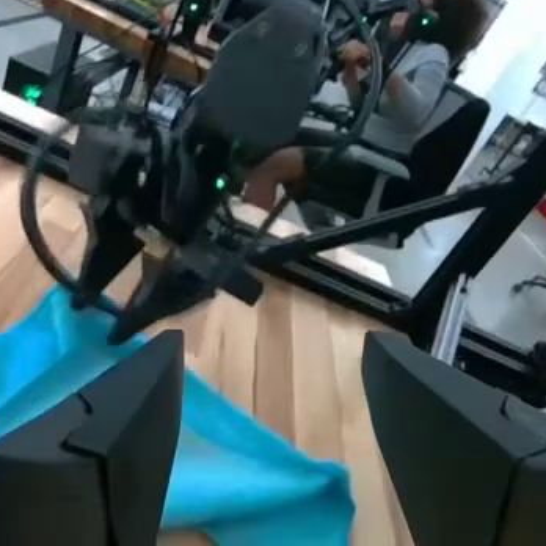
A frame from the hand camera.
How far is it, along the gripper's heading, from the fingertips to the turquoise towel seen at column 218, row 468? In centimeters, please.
Approximately 21.0 cm.

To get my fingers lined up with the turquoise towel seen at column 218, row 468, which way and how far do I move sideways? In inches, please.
Left: 0.9 in.

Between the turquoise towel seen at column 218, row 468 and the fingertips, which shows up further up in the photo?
The fingertips.

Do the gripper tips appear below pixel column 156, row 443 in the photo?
No.

